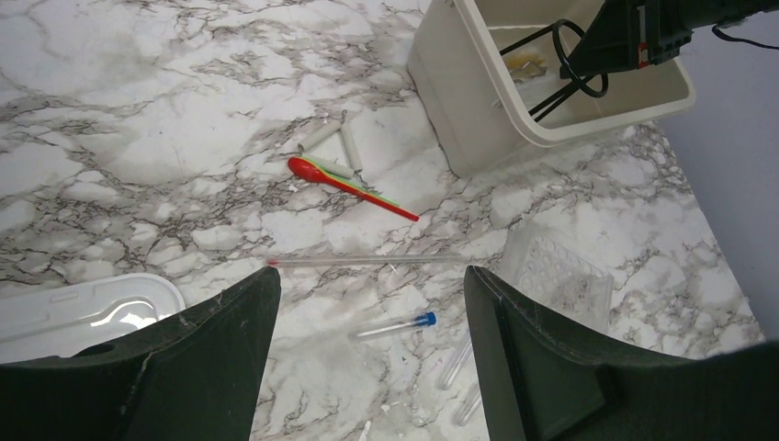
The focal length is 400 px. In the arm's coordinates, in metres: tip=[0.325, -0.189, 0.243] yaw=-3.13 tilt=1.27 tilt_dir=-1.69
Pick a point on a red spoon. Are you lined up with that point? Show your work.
Red spoon: at (301, 165)
Going straight down, the gripper lands at: (281, 334)
Offset right in the image ~ 0.002 m
Offset up in the image ~ 0.157 m
Image right, in the arm's axes = (cos(yaw), sin(yaw)) = (cos(-3.13), sin(-3.13)) = (-1.000, -0.012)
Image up, in the arm's axes = (-sin(yaw), cos(yaw)) = (0.012, -1.000)
Move = offset right * image right + offset up * image up = 0.002 * (-1.000, -0.012) + 0.157 * (0.012, -1.000) = (0.000, -0.157) m
Target = tip + move = (0.325, -0.189) + (0.000, -0.157) = (0.325, -0.346) m
Distance to move = sqrt(0.000**2 + (-0.157)**2) = 0.157 m
Lined up (within 0.02 m)? 0.157 >= 0.02, so no
